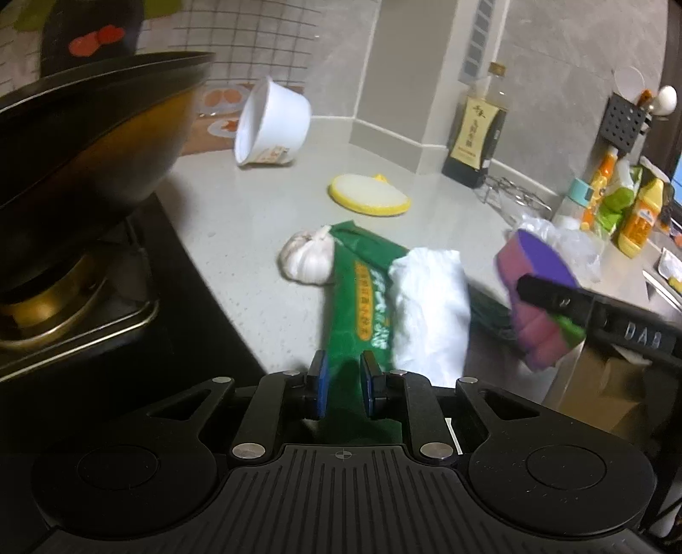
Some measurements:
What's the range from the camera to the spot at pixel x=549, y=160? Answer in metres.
Around 0.535 metres.

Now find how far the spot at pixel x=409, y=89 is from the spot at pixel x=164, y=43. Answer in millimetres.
About 450 millimetres apart.

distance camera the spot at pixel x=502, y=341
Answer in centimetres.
Around 24.4 centimetres.

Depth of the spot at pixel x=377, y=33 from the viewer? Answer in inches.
The camera is 20.6 inches from the spot at pixel x=377, y=33.

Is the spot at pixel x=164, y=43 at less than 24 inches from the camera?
Yes.

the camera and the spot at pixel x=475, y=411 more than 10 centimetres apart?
No.

